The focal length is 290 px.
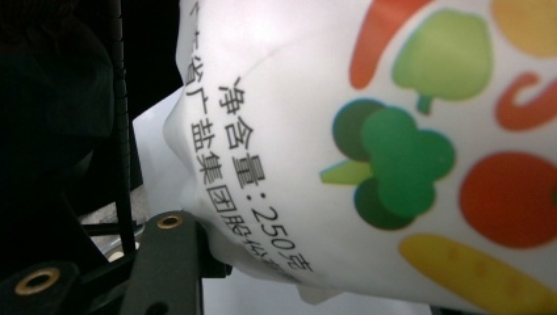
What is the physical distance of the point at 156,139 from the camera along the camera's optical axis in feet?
0.99

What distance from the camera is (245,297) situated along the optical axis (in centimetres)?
15.4

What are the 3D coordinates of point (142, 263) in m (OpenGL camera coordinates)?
(-0.032, -0.025, -0.067)

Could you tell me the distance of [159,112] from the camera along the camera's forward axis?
0.34 meters

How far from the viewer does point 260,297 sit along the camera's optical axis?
0.495 ft

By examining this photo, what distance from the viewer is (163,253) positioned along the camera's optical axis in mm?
71

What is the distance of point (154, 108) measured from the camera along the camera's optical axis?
1.166 feet

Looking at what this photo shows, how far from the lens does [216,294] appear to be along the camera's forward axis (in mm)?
162

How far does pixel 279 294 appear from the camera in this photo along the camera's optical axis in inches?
5.82

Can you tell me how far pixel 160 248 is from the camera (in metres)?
0.07
